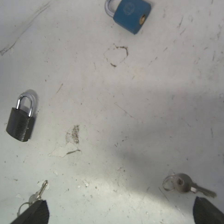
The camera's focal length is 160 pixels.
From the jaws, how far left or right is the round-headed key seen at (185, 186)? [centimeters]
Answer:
It's 5.4 centimeters right.
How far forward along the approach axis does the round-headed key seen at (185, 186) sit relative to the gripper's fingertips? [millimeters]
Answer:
Close to 26 millimeters.
